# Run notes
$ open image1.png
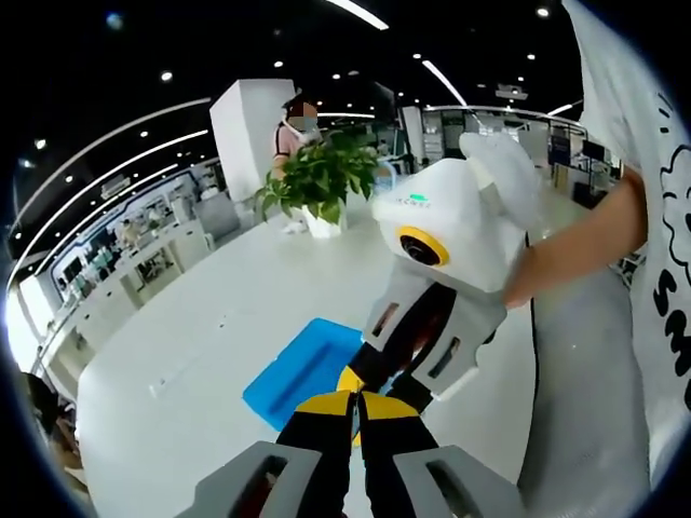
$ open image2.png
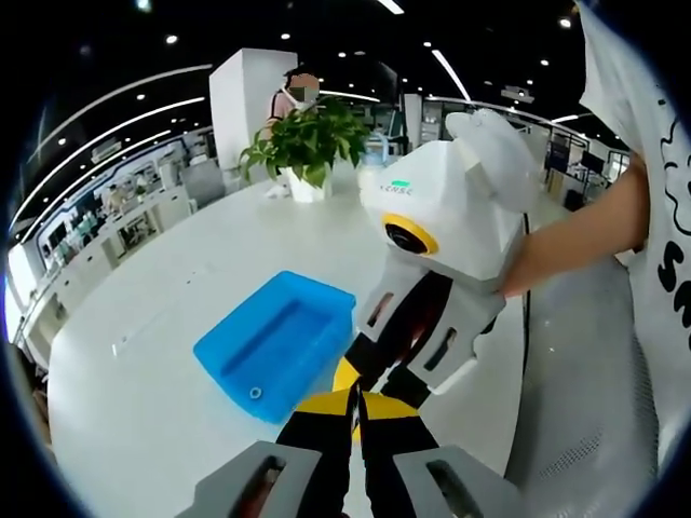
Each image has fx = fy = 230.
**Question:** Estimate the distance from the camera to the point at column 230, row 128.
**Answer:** 2.18m

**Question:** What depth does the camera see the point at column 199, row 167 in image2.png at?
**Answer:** 1.84m

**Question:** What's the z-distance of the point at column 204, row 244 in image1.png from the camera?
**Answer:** 2.03m

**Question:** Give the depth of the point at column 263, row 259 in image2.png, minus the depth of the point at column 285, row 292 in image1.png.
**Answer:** -0.08m

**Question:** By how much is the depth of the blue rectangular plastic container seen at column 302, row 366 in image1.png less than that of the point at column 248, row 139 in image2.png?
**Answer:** 1.86m

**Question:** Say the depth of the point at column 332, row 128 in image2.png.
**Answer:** 0.52m

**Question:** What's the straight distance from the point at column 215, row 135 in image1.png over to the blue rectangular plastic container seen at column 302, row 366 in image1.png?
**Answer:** 3.62m

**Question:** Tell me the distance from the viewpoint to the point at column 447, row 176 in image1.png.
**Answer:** 0.09m

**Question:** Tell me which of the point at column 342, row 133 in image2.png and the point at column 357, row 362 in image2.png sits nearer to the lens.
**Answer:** the point at column 357, row 362 in image2.png

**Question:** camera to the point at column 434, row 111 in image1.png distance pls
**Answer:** 4.27m

